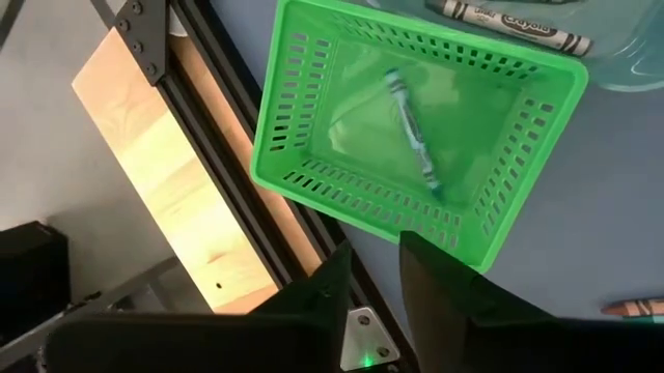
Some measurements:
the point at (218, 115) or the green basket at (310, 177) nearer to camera The green basket at (310, 177)
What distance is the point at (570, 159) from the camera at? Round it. 0.20 m
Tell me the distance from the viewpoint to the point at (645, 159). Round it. 0.19 m
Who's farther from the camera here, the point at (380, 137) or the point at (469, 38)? The point at (380, 137)
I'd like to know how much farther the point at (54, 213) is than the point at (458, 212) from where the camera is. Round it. 1.46 m
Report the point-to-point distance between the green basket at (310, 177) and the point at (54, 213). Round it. 2.03 m
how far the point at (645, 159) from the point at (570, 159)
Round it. 0.04 m
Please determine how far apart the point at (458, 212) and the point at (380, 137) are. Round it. 0.07 m
